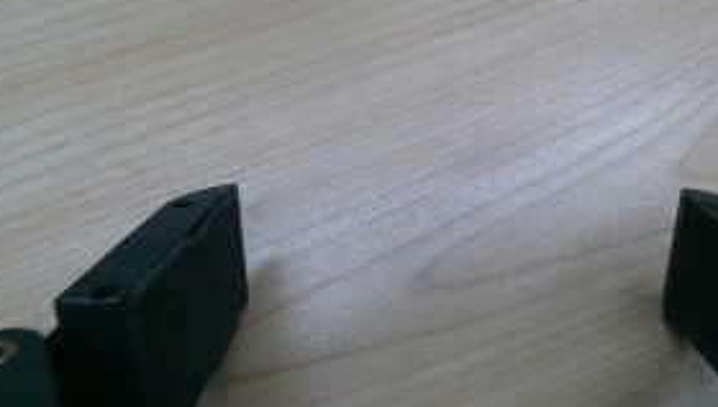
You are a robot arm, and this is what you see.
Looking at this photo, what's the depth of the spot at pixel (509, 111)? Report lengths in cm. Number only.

12.0

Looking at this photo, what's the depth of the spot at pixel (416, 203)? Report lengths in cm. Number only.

11.2

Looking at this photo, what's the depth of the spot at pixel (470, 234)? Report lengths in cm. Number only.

10.8

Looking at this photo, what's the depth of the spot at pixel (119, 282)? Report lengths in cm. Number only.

6.5

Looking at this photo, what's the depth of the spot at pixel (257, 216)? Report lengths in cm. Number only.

11.3

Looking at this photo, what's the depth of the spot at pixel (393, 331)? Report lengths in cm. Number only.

10.1

